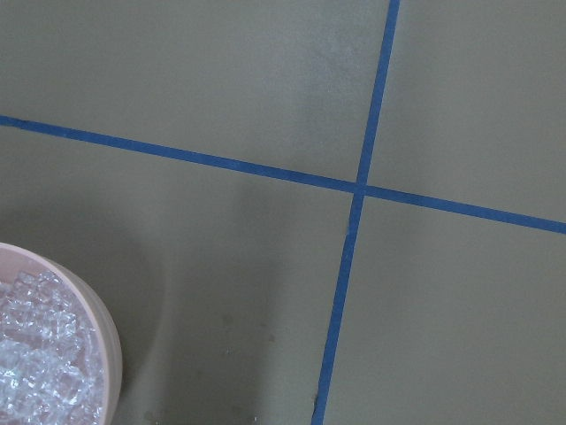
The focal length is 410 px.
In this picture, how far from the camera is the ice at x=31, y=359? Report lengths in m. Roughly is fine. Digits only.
0.32
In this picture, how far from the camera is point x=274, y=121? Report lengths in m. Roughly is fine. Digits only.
0.39
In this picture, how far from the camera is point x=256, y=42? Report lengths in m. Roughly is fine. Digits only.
0.41
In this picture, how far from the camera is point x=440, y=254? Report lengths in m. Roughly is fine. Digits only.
0.37
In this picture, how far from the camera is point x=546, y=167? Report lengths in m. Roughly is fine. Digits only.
0.38
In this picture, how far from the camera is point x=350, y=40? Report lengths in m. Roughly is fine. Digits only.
0.40
